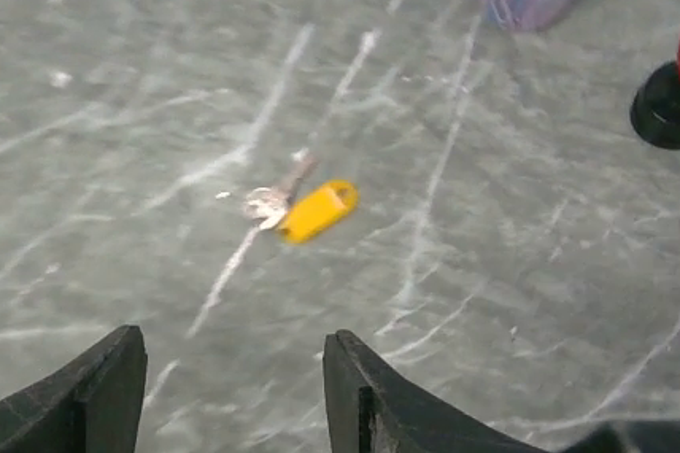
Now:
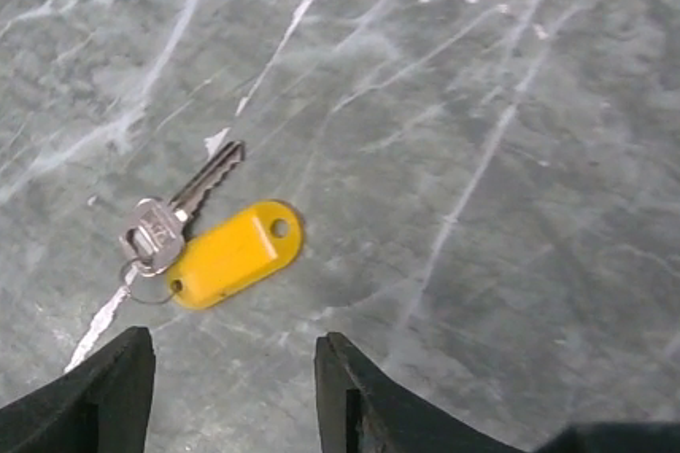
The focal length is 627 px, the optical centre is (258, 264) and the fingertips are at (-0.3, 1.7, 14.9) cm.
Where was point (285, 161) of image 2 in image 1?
[342, 160]
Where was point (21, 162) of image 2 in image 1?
[172, 180]
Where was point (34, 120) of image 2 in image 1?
[180, 156]
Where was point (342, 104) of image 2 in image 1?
[370, 129]
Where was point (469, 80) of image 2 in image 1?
[434, 112]
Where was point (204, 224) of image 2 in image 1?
[298, 198]
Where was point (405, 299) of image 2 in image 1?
[418, 220]
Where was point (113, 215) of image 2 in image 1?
[237, 201]
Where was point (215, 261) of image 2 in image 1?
[308, 214]
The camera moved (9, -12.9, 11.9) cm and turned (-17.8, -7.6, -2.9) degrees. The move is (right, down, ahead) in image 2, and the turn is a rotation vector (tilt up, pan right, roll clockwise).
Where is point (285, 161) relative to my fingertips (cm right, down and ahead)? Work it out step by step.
Match in image 1: (342, 160)
Lens distortion: small
Without the rotation = (342, 160) rotated by (17.8, 7.6, 2.9) degrees = (455, -58)
Disparity in y = -58 - 161 = -219 px
Pixels from centre = -58 - 264 = -322 px
Depth = (focal length × move down - pixels from centre × move ahead) / disparity = (627 × (-12.9) - (-322) × 11.9) / (-219) = (-8088.3 - (-3831.8)) / (-219) = -4256.5 / (-219) = 19.4 cm
Right of the camera = (x - centre x) × depth / focal length = (285 - 258) × 19.4 / 627 = 0.8 cm
Down from the camera = (y - centre y) × depth / focal length = (161 - 264) × 19.4 / 627 = -3.2 cm
Offset = (right, down, depth) - fingertips = (0.8, -3.2, 19.4) - (-0.3, 1.7, 14.9) = (1.1, -4.9, 4.5) cm
Is that point where the fingertips would close? no
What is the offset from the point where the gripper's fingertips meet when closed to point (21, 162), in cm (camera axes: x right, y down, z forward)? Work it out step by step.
Match in image 1: (172, 180)
Lens distortion: small
Without the rotation = (172, 180) rotated by (17.8, 7.6, 2.9) degrees = (262, -35)
Disparity in x = 262 - 21 = 241 px
Pixels from centre = 262 - 258 = 4 px
Depth = (focal length × move right - pixels from centre × move ahead) / disparity = (627 × 9 - 4 × 11.9) / 241 = (5643 - 47.6) / 241 = 5595.4 / 241 = 23.2 cm
Right of the camera = (x - centre x) × depth / focal length = (21 - 258) × 23.2 / 627 = -8.8 cm
Down from the camera = (y - centre y) × depth / focal length = (162 - 264) × 23.2 / 627 = -3.8 cm
Offset = (right, down, depth) - fingertips = (-8.8, -3.8, 23.2) - (-0.3, 1.7, 14.9) = (-8.5, -5.5, 8.3) cm
Is that point where the fingertips would close? no
